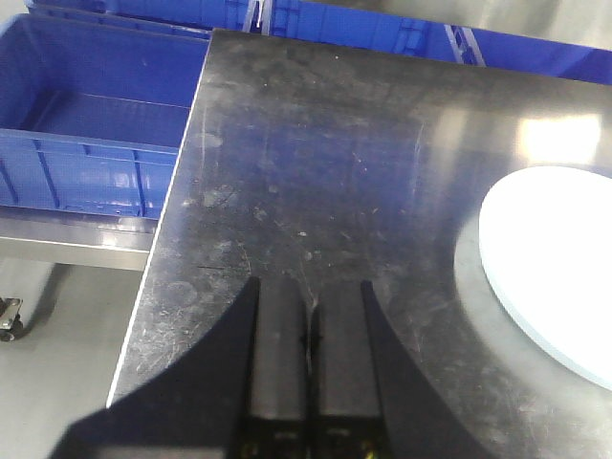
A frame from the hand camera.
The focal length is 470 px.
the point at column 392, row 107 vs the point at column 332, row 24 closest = The point at column 392, row 107
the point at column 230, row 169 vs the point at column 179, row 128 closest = The point at column 230, row 169
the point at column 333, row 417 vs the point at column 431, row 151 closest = The point at column 333, row 417
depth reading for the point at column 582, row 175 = 35.2 centimeters
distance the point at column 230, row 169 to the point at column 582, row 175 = 25.7 centimeters
